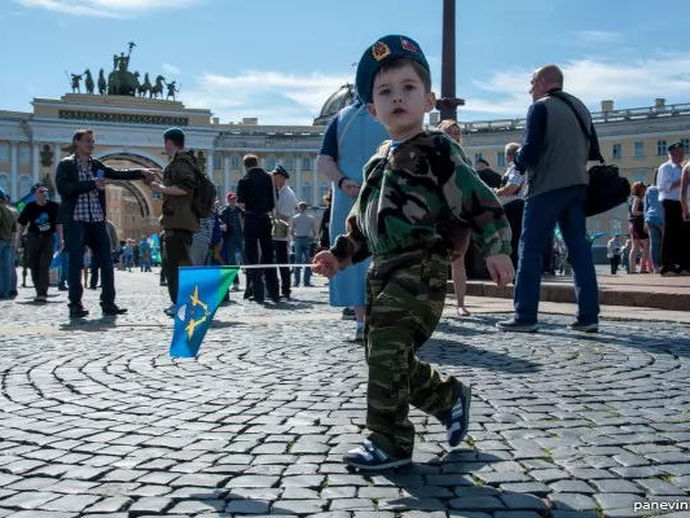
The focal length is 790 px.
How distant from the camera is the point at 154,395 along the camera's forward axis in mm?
3841

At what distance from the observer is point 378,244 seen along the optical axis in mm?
2772

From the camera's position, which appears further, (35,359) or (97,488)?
(35,359)

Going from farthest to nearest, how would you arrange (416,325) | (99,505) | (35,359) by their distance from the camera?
(35,359)
(416,325)
(99,505)

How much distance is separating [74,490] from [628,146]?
72.5 metres

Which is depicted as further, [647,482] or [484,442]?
[484,442]

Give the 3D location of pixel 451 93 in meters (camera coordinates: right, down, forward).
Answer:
(1.58, -2.46, 11.75)

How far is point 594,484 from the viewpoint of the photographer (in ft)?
7.85

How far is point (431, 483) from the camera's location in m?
2.47

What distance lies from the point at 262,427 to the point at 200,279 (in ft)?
2.13

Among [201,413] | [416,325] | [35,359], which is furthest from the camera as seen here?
[35,359]

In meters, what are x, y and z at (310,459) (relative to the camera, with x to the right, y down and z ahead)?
(-0.12, 0.69, 2.71)

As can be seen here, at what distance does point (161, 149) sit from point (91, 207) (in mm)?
67232

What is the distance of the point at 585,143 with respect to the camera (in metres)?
5.97

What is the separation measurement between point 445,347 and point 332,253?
8.44 feet

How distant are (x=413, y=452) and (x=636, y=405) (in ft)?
3.98

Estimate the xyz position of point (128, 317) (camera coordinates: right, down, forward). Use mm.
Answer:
(-2333, 636, 8441)

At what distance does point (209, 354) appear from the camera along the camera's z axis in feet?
17.3

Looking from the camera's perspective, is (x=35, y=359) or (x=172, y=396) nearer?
(x=172, y=396)

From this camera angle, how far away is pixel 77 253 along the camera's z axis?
26.5 feet

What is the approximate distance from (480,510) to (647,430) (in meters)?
1.14

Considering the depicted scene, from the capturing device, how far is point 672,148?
38.0 ft

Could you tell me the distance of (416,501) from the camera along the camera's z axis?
7.50 feet
